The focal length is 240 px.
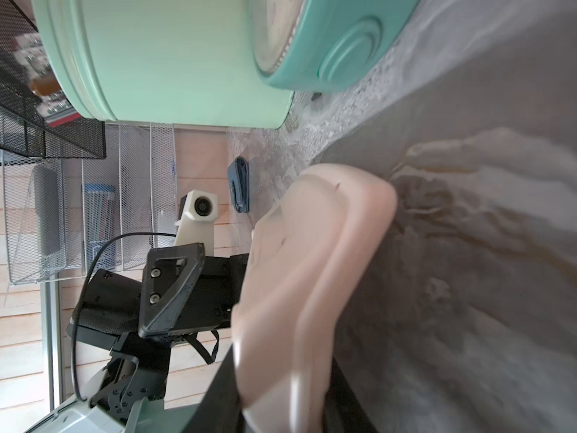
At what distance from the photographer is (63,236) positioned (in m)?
0.52

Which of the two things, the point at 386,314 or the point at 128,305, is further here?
the point at 128,305

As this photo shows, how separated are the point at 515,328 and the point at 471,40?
0.236 feet

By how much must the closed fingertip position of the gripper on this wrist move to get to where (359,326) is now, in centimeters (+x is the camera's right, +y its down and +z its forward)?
(3.8, 0.2, 2.8)

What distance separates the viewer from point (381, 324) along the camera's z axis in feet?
0.36

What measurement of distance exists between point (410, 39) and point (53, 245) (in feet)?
2.26

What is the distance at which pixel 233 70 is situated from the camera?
0.555 feet

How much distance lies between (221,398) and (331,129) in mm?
127

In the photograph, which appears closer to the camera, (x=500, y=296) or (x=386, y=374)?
(x=500, y=296)

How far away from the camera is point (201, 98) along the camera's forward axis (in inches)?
7.18

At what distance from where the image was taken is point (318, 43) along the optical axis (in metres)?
0.10

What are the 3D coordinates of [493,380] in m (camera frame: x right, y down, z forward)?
(0.056, 0.042, 0.068)

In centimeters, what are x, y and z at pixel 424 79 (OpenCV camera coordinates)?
(4.6, -4.3, 8.2)

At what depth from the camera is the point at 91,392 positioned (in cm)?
26.2

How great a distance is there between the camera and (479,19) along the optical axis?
6.6 centimetres

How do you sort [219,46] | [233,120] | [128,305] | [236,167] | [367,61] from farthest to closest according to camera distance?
[236,167] > [128,305] > [233,120] > [219,46] > [367,61]

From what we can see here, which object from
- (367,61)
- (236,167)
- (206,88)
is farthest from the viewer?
(236,167)

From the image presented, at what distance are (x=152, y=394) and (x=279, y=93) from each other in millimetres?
327

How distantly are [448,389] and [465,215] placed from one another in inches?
2.07

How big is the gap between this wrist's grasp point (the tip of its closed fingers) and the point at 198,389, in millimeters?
774

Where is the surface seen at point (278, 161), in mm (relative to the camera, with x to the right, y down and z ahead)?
(-10, -51, 238)

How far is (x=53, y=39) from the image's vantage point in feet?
0.42

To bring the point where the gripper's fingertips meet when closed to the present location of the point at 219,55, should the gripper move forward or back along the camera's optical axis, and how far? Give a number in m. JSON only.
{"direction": "forward", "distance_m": 0.061}

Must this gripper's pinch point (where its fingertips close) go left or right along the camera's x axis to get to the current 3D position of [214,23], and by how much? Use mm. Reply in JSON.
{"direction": "left", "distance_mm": 42}

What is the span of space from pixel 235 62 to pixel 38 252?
1.894 ft

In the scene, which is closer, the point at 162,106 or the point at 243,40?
the point at 243,40

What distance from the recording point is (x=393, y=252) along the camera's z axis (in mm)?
99
